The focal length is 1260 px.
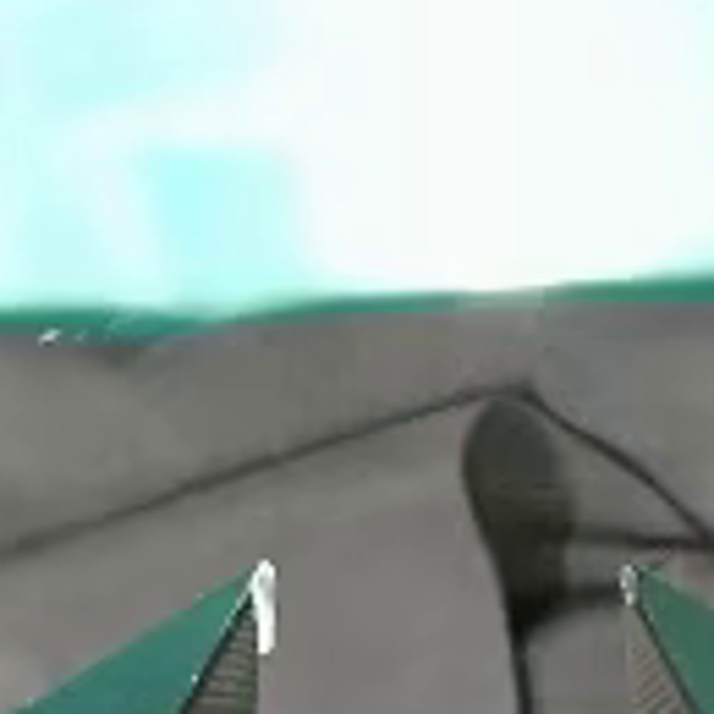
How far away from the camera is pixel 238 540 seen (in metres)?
0.307

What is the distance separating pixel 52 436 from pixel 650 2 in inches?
7.09

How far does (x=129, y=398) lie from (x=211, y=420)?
24 millimetres

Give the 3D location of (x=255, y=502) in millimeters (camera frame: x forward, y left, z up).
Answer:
(304, 25, -35)

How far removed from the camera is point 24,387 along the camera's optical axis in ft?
1.073

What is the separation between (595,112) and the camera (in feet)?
0.880

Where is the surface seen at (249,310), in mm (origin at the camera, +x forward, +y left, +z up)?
(317, 27, 12)

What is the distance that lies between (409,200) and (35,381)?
0.109 meters

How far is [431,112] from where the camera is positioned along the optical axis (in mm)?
284

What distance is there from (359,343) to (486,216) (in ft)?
0.134

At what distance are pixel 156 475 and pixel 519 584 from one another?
0.096 metres

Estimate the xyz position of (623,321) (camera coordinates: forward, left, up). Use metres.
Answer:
(0.267, -0.057, 0.008)

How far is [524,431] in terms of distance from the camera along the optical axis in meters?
0.279

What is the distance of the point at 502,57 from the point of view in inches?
10.79

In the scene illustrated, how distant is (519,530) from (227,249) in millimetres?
101

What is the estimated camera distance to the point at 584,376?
0.896ft

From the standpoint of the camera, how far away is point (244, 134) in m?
0.305

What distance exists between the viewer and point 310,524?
29.8 cm
